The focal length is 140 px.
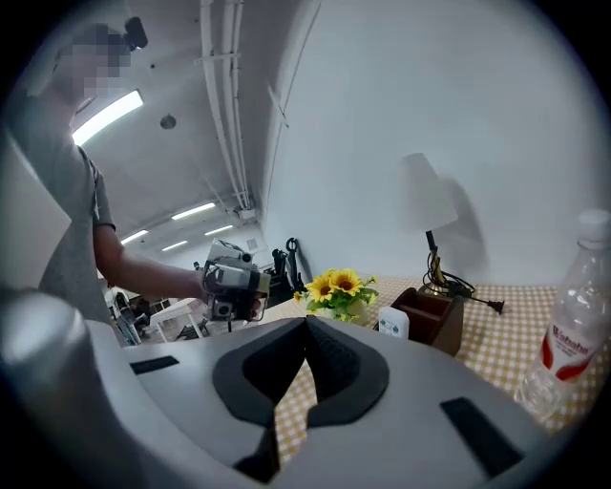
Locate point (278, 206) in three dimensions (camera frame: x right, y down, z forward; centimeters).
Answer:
(-43.8, -58.8, 219.8)

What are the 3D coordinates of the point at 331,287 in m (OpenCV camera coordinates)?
(0.063, 0.106, 0.346)

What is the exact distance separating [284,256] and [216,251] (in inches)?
93.58

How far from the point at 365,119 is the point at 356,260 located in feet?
2.289

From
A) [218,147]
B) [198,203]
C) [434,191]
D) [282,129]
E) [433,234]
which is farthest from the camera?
[198,203]

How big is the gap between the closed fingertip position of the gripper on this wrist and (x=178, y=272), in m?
0.284

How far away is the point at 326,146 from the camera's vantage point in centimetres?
72.0

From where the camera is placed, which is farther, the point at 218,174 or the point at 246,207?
the point at 246,207

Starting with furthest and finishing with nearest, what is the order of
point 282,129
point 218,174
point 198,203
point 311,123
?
point 198,203 > point 218,174 > point 282,129 > point 311,123

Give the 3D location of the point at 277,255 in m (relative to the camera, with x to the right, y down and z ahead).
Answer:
(-0.615, 0.239, 3.024)

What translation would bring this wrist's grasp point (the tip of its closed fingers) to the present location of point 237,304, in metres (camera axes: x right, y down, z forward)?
(-0.111, 0.050, 0.117)

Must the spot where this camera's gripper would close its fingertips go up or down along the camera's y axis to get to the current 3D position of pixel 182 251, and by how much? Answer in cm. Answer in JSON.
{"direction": "down", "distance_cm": 21.9}

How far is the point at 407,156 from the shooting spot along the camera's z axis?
25.5 cm

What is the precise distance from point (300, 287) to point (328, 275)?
4.817 feet

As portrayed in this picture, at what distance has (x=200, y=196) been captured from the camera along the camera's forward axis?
347.5 centimetres

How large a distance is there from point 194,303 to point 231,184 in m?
3.214

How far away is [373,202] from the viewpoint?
22.58 inches

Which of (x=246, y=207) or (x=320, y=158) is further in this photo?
(x=246, y=207)

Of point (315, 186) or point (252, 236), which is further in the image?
point (252, 236)

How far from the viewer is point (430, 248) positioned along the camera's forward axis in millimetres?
307

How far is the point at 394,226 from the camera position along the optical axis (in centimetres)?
51.2

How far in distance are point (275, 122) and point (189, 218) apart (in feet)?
14.655

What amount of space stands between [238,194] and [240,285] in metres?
3.690

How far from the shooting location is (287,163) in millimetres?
1307

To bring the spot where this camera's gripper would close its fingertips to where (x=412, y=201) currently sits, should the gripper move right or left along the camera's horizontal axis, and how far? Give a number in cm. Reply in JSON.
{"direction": "right", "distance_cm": 24.5}

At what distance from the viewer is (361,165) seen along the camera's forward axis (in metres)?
0.559

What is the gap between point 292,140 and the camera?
105.4cm
